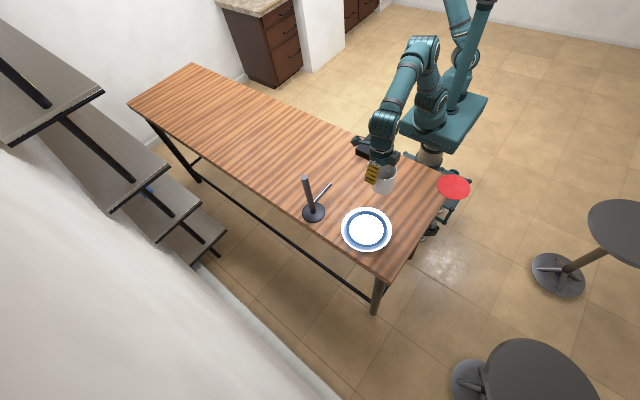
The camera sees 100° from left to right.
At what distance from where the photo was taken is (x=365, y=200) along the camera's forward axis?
4.136 ft

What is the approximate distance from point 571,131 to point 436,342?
7.849 ft

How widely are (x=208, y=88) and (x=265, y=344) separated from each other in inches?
70.42

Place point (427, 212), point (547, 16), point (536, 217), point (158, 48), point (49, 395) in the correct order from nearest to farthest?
point (49, 395) < point (427, 212) < point (536, 217) < point (158, 48) < point (547, 16)

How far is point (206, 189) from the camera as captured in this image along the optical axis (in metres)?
2.662

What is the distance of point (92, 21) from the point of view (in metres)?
2.249

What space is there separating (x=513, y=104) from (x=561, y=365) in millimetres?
2644

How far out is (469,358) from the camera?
1.663 metres

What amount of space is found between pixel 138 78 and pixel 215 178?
125.9cm

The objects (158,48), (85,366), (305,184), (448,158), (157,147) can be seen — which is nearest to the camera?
(85,366)

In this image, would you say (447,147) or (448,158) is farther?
(448,158)

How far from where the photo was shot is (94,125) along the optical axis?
1.691 meters

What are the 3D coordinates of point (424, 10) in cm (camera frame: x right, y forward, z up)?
(161.0, 414.5, 291.9)

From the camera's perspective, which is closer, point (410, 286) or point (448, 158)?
point (410, 286)

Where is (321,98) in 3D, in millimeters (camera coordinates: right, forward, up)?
(18, 3244, 1224)

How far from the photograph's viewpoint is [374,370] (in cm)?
168.5

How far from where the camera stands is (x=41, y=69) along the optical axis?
3.858ft

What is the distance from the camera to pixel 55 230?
67.6 centimetres

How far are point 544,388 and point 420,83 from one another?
1248 mm

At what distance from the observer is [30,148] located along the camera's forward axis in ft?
4.298

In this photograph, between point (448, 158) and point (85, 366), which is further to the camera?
point (448, 158)

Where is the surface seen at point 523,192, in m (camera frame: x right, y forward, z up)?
(1.698, 2.244, 0.063)

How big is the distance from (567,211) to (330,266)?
1908 mm
